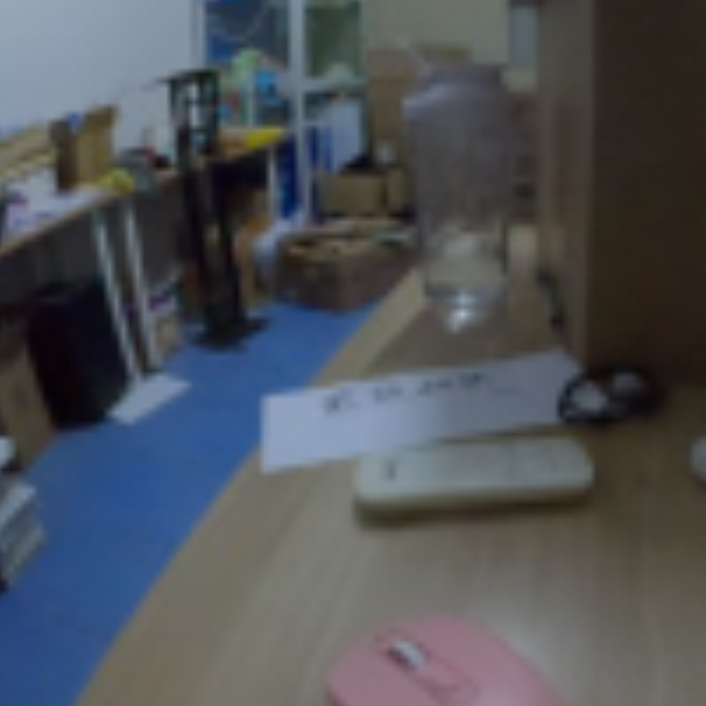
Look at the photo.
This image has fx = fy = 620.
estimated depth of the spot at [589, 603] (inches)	8.9
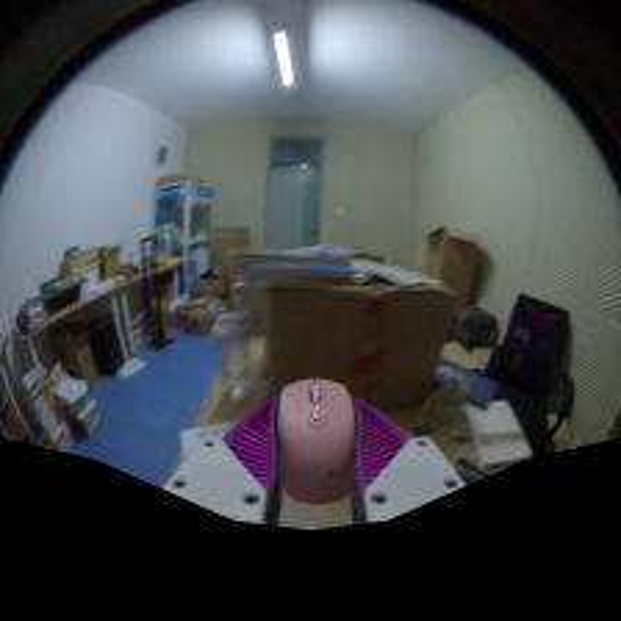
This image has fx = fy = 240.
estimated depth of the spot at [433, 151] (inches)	103.9
